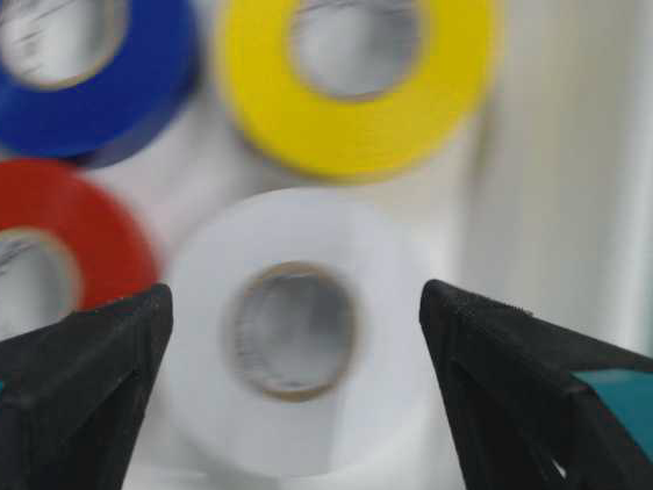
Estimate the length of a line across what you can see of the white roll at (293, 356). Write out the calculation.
True size ≈ 7.4 cm
Edges: (293, 189), (293, 475)
Size in the image = 475 - 189 = 286 px
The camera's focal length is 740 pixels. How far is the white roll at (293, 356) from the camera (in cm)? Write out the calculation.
Depth = focal length · true size / size in the image = 740 · 7.4 / 286 = 19.1 cm
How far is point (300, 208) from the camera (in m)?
0.192
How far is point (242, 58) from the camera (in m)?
0.196
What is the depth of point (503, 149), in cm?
20.6
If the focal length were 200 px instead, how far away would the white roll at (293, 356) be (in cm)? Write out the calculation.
Depth = focal length · true size / size in the image = 200 · 7.4 / 286 = 5.2 cm
